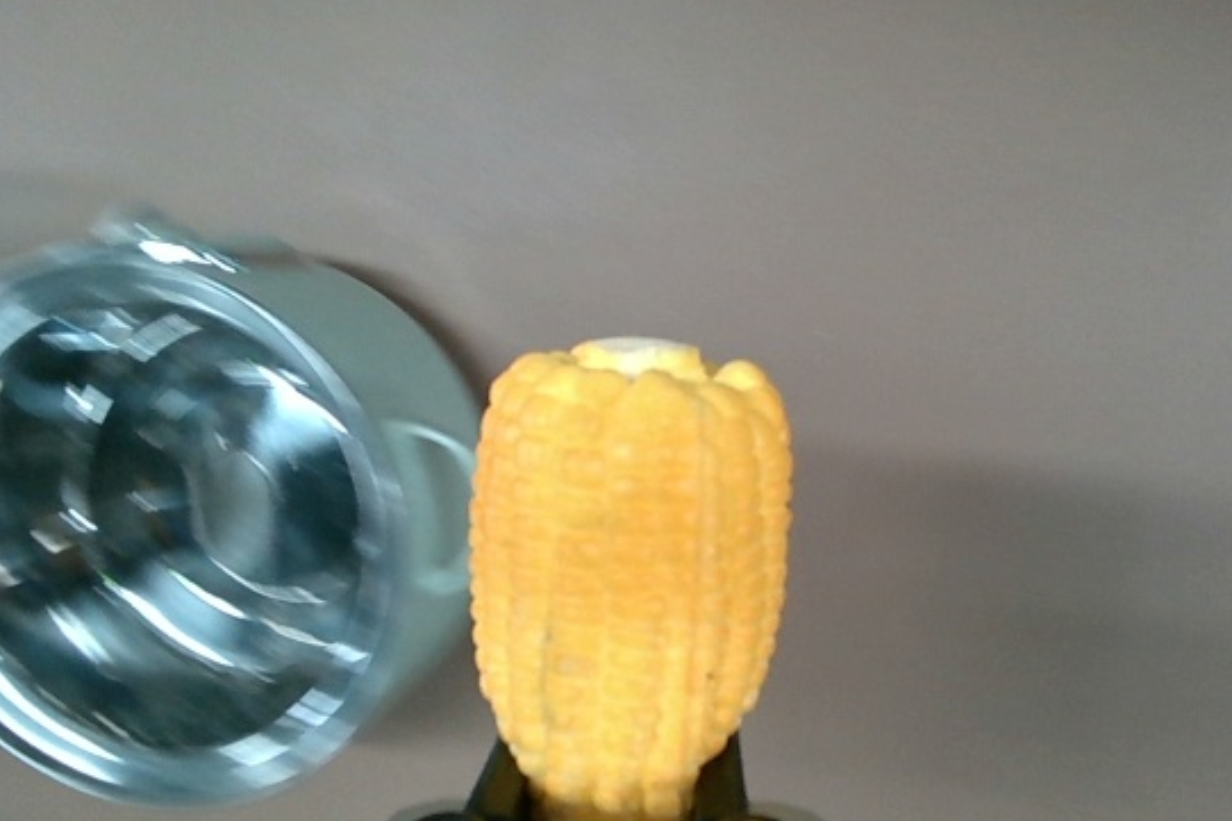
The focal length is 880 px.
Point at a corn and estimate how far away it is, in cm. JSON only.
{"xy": [628, 512], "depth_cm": 11.8}
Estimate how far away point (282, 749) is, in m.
0.374
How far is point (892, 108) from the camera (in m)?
0.430
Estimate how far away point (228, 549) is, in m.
0.471
